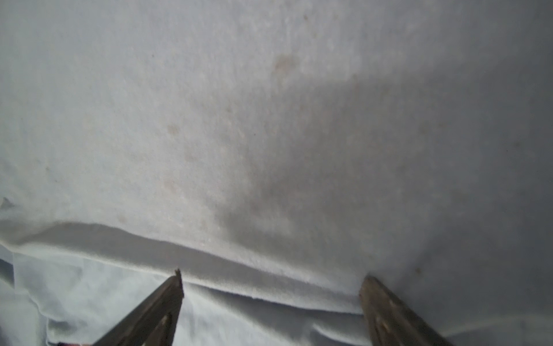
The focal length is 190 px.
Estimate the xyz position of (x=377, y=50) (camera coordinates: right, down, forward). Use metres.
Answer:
(0.042, -0.046, 0.076)

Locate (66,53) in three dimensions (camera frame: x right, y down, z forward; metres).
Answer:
(-0.142, -0.079, 0.136)

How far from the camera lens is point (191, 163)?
0.381 feet

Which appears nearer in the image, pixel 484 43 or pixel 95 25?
pixel 484 43

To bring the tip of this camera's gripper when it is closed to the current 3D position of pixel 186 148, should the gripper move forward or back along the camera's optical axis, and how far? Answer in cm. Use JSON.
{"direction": "forward", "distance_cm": 2.1}

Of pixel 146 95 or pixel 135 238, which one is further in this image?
pixel 135 238

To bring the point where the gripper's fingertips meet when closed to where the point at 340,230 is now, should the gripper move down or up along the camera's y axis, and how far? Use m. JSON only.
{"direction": "up", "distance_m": 0.025}

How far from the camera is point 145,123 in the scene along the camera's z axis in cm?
12.2

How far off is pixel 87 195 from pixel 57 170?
0.137 feet

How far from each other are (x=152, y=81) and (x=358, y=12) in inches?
4.36

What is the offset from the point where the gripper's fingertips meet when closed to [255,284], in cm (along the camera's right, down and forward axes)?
(-0.7, 1.2, 2.3)

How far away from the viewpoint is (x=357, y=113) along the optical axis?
0.083 meters

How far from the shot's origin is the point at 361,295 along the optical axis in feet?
0.308

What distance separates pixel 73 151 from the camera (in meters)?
0.153

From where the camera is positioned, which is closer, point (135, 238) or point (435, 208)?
point (435, 208)

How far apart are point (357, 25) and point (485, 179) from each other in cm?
7.3

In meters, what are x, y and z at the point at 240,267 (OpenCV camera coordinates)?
(-0.018, 0.053, 0.119)

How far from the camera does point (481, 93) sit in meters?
0.069

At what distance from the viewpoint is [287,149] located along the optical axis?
9.6 cm

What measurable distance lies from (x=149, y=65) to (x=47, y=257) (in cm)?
20.4

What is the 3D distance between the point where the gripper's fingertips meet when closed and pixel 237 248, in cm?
3.1

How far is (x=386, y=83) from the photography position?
7.7 centimetres

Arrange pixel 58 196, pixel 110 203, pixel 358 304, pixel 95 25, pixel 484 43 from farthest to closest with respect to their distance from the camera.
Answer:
1. pixel 58 196
2. pixel 110 203
3. pixel 95 25
4. pixel 358 304
5. pixel 484 43

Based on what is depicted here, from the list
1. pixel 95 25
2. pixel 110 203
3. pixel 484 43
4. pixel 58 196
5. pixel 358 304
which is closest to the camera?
pixel 484 43

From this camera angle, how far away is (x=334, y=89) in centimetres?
8.4

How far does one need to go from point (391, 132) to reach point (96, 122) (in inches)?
7.21

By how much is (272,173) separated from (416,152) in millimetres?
63
